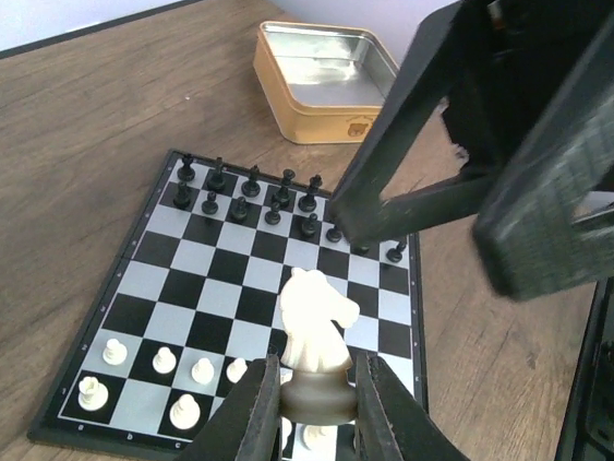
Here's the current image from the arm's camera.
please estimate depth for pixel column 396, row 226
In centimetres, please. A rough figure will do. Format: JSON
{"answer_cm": 12}
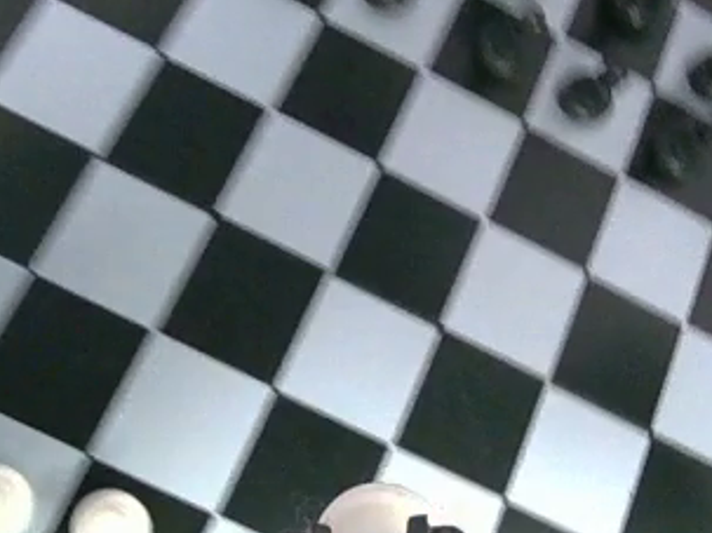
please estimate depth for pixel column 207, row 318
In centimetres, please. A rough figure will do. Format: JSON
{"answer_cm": 22}
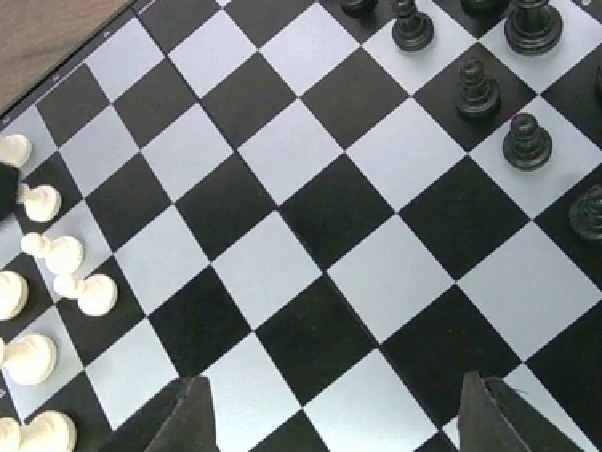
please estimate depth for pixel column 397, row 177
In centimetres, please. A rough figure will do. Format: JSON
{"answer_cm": 22}
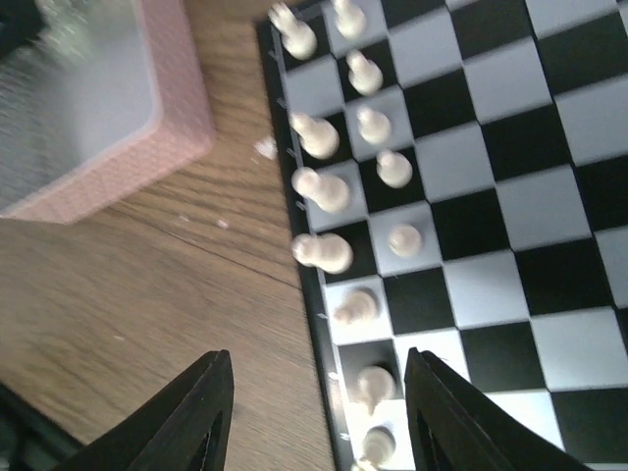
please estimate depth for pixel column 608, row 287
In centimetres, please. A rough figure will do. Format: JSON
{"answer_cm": 16}
